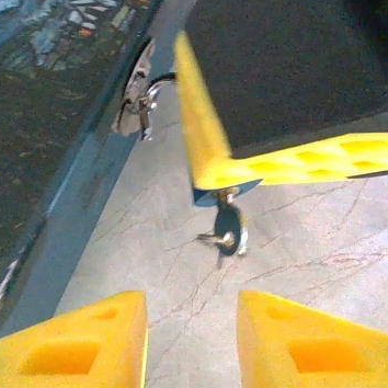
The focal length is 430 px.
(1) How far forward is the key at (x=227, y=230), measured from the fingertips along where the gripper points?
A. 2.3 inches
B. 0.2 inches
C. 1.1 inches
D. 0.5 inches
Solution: C
